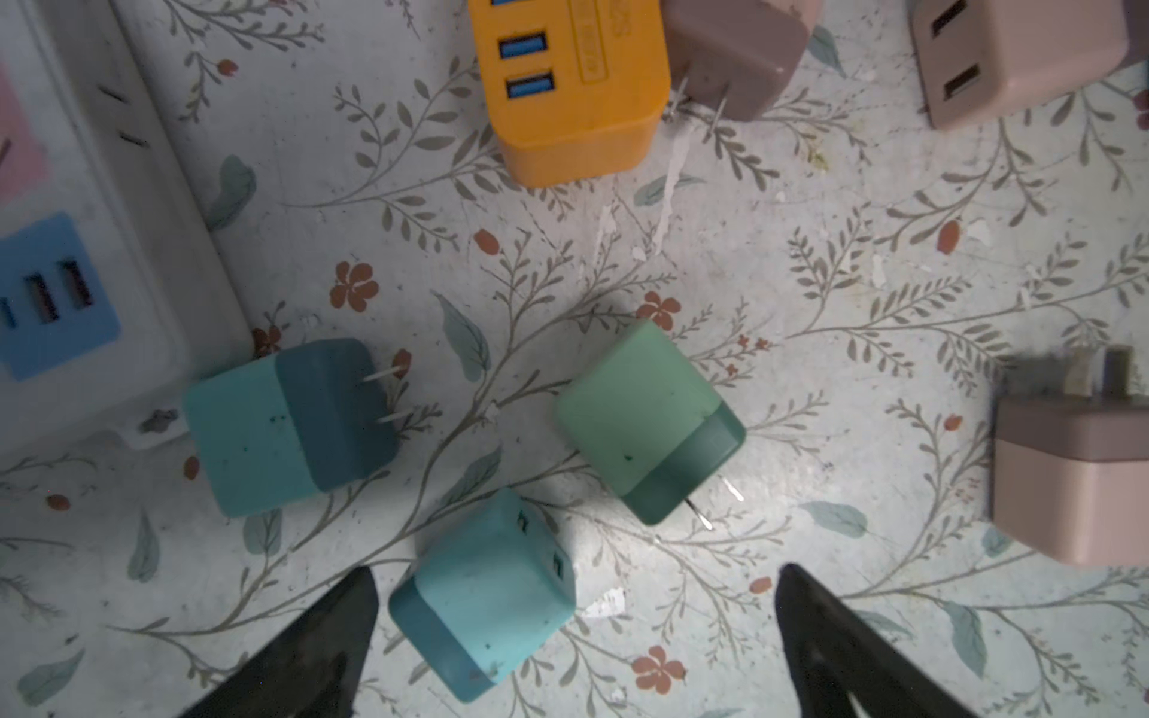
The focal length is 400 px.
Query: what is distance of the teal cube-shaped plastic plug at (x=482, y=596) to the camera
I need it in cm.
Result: 12 centimetres, roughly.
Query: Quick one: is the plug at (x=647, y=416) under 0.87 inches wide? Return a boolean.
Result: false
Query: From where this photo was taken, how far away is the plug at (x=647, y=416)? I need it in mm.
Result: Approximately 116 millimetres.
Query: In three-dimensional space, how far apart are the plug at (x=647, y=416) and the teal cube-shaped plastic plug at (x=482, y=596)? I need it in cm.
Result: Roughly 7 centimetres in a straight line.
